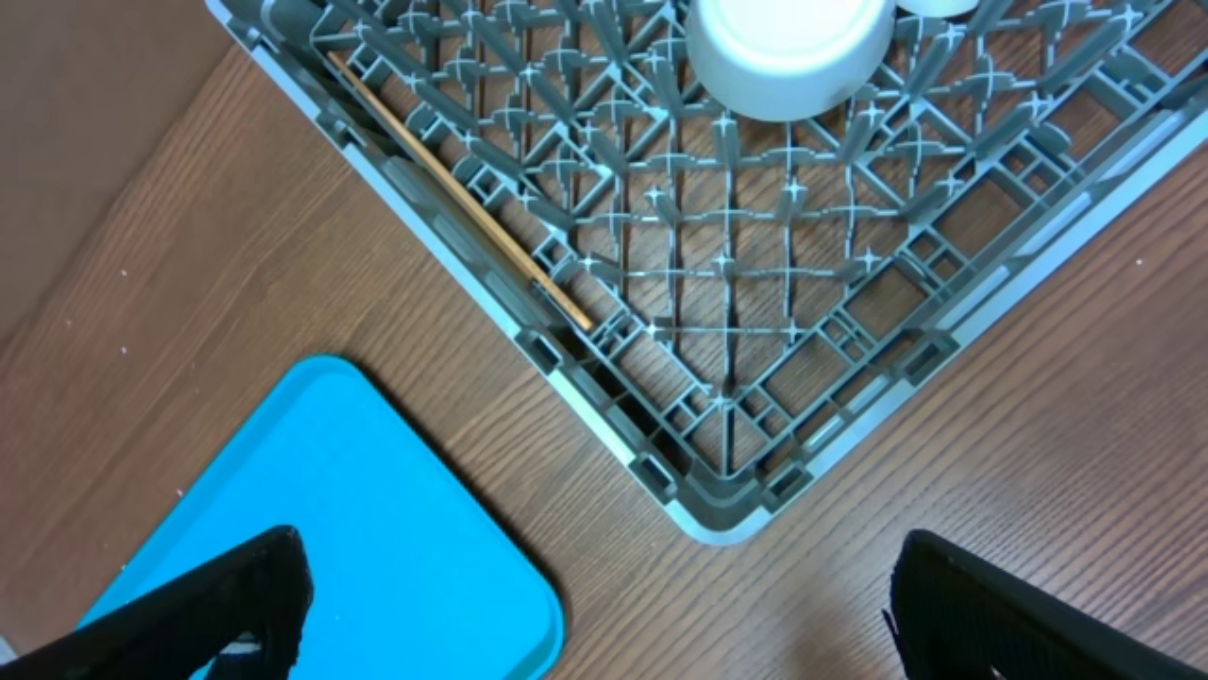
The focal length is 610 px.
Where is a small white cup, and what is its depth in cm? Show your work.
Pixel: (782, 53)
Endpoints: (691, 60), (880, 60)
Apparent size = 880 - 691 = 189 px
True size ≈ 10.2 cm
Depth = focal length · true size / apparent size = 610 · 10.2 / 189 = 32.9 cm
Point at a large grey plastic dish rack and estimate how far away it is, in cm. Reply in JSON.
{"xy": [727, 450], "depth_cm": 39.9}
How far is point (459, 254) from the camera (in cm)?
36.2
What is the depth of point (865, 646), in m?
0.399
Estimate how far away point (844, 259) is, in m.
0.390
